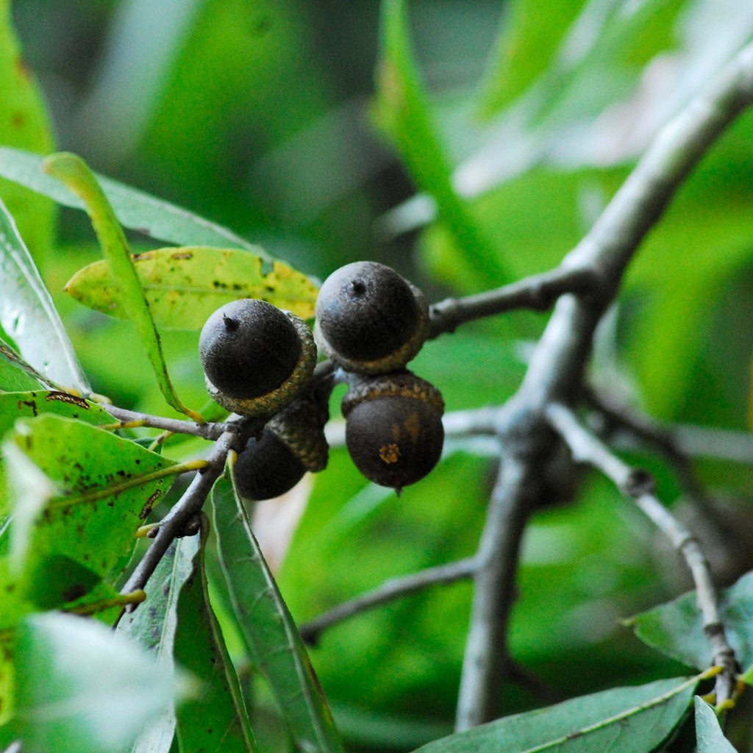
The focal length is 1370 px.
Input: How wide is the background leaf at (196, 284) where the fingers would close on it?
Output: 0.9 centimeters
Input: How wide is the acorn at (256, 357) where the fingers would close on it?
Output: 1.2 centimeters
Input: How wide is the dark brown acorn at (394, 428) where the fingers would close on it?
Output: 1.0 centimeters
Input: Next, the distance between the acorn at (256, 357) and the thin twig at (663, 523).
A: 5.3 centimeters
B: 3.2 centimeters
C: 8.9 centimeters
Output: A
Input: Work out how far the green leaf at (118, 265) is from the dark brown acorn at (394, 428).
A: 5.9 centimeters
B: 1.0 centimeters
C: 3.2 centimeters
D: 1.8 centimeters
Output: C
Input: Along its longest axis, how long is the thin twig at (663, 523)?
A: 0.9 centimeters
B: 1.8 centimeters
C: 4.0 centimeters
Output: C
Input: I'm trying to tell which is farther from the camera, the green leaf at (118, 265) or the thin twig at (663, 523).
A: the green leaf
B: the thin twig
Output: B
